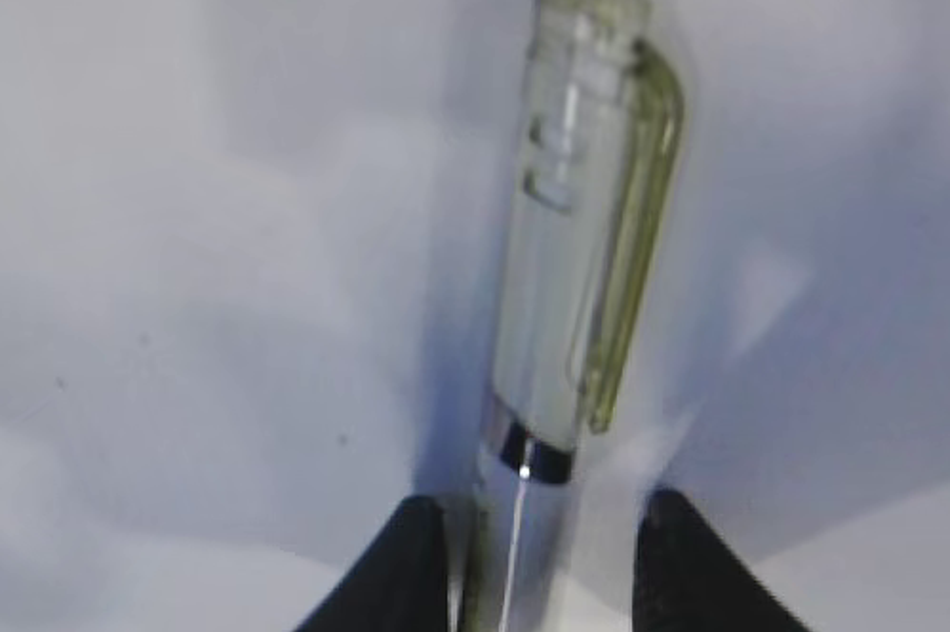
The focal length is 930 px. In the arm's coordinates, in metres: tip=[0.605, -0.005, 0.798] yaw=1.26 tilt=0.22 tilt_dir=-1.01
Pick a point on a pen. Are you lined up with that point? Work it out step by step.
Pen: pixel (602, 94)
Going straight down, the gripper lands at: (534, 520)
Error right in the picture ≈ 0.007 m
Error up in the picture ≈ 0.058 m
Picture right, in the arm's axes = (cos(yaw), sin(yaw)) = (cos(1.26), sin(1.26)) = (0.306, 0.952)
Picture up, in the arm's axes = (-sin(yaw), cos(yaw)) = (-0.952, 0.306)
Move = error right × picture right + error up × picture up = 0.007 × (0.306, 0.952) + 0.058 × (-0.952, 0.306) = (-0.053, 0.024) m
Target = tip + move = (0.605, -0.005) + (-0.053, 0.024) = (0.552, 0.019) m
Length of the move = √((-0.053)² + 0.024²) = 0.058 m
Lined up (within 0.02 m)? 0.058 ≥ 0.02, so no
